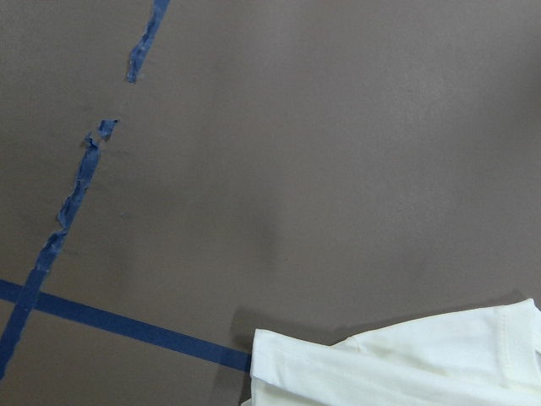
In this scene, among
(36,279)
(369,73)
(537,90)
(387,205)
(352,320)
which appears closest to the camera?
(36,279)

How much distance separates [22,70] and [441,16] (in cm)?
30.5

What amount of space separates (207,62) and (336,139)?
0.336 ft

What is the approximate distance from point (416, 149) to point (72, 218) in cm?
23.1

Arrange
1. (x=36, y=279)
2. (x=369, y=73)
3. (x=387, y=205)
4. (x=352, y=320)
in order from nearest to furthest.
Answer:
1. (x=36, y=279)
2. (x=352, y=320)
3. (x=387, y=205)
4. (x=369, y=73)

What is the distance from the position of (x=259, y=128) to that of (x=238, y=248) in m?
0.081

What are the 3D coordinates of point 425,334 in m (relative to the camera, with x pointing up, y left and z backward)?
(-0.082, -0.098, -0.250)

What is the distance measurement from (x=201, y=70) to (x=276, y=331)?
0.177m

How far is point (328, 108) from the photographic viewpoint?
275 millimetres

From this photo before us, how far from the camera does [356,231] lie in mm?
260

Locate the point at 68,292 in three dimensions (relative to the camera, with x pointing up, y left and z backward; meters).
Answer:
(-0.049, 0.115, -0.222)

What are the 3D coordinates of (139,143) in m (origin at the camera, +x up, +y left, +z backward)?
(0.039, 0.083, -0.247)

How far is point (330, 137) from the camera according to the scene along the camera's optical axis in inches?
10.66

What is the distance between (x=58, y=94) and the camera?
0.245 meters

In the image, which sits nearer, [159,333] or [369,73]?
[159,333]

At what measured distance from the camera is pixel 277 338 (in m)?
0.231

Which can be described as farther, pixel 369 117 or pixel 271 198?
pixel 369 117

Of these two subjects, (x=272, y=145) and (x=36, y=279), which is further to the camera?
(x=272, y=145)

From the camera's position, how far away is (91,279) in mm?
226

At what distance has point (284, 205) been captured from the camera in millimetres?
255

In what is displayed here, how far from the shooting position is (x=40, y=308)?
21.8 cm

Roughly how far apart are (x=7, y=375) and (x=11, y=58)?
18.8 cm

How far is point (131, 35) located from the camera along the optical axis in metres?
0.262
